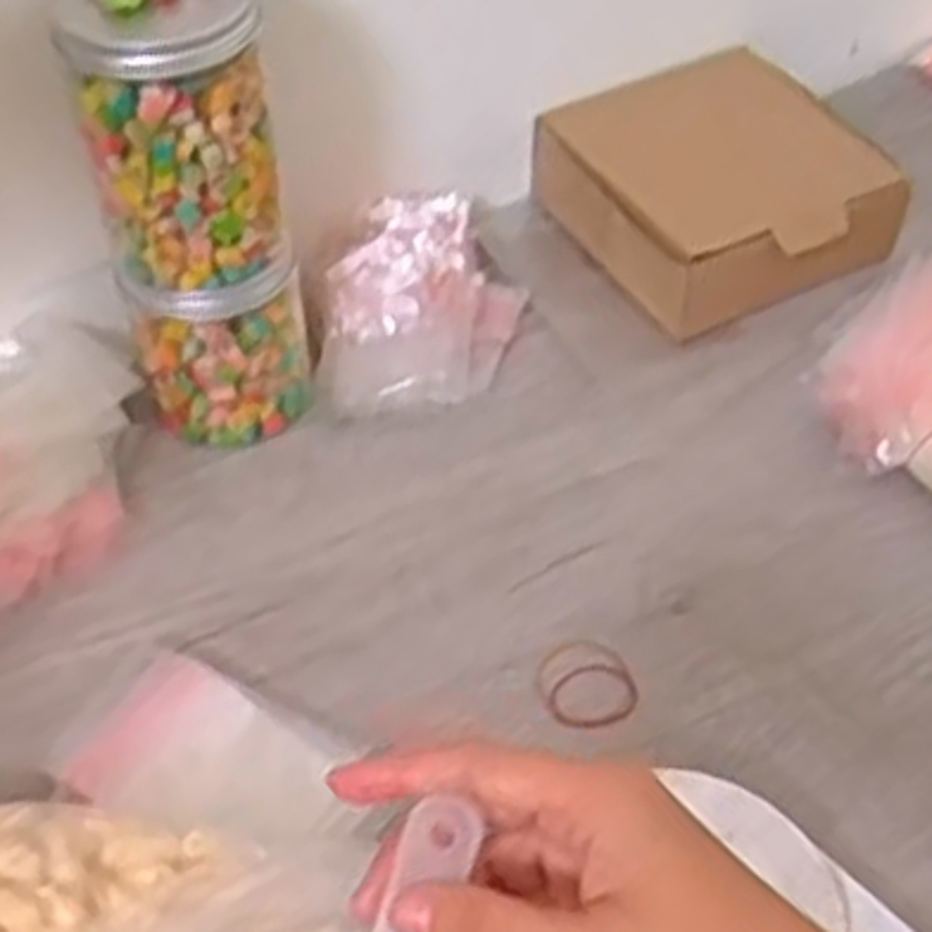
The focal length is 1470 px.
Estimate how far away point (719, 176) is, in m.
0.83
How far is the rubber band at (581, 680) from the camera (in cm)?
69.1
